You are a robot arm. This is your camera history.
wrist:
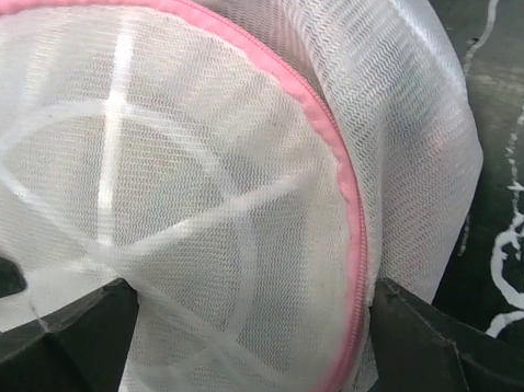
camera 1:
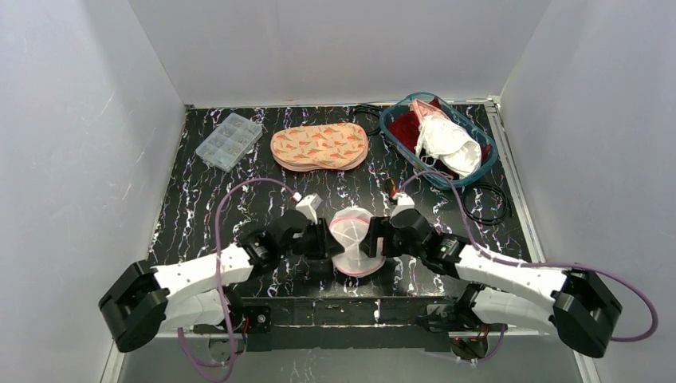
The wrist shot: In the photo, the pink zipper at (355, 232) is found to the right of the gripper.
